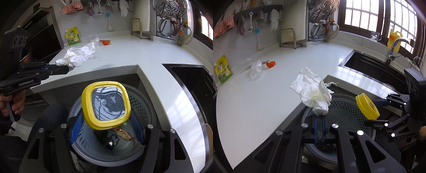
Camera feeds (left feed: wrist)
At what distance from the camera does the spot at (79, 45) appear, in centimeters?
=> 54 cm
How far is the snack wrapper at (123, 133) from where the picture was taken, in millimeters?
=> 375 mm
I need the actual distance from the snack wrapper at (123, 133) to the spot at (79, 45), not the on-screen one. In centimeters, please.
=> 67 cm
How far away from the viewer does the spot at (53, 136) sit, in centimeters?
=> 6 cm
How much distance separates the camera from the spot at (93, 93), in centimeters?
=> 10 cm
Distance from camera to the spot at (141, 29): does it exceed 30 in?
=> No
